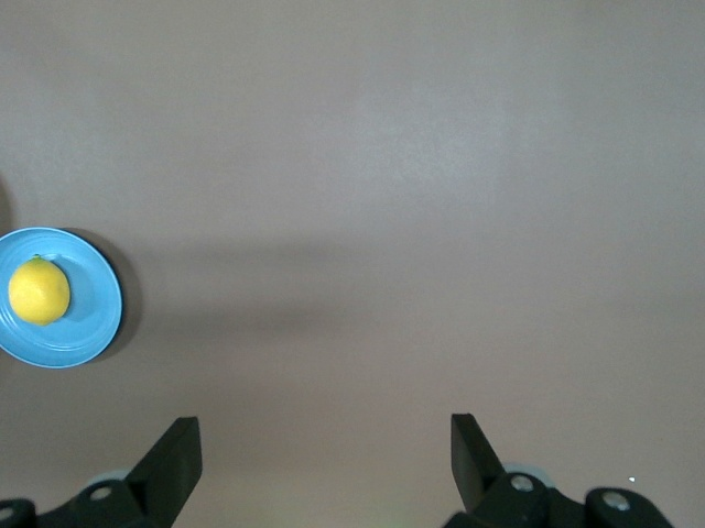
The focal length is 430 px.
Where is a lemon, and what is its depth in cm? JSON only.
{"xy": [39, 289], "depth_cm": 53.5}
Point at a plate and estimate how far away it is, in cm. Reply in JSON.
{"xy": [94, 315], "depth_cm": 59.2}
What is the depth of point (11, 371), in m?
0.616
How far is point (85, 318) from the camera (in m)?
0.593
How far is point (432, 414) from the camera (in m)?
0.628
